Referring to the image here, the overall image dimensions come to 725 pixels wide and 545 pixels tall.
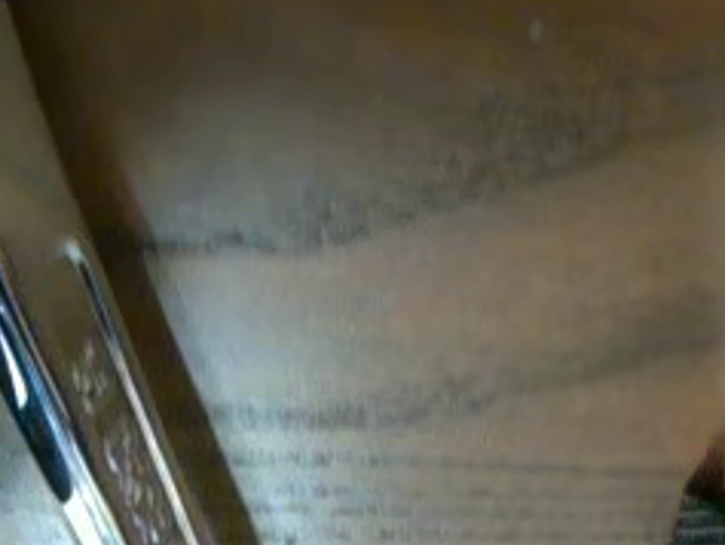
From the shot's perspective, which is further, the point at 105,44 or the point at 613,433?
the point at 613,433

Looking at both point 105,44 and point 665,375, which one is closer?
point 105,44

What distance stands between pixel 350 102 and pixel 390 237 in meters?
0.012

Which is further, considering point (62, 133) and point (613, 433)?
point (613, 433)

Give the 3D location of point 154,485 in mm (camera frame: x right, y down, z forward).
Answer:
(-18, 19, 87)

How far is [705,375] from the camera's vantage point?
8.7cm

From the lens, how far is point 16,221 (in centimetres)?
6.7

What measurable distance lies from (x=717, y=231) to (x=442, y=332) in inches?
0.87

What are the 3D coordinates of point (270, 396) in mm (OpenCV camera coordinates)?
(-8, 10, 85)

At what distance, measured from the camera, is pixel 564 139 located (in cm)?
7.1

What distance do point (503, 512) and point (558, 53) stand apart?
0.048 m

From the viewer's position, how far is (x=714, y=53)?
0.067 m

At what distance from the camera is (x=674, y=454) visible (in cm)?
9.3

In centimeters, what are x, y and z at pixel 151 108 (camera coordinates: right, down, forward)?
(-1.5, -1.1, 6.7)

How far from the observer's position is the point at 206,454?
9.0 centimetres

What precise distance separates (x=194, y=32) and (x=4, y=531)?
0.057m

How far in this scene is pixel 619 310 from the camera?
0.267 ft

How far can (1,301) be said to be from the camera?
0.068 m

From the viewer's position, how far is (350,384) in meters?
0.085

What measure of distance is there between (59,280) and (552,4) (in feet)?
0.129
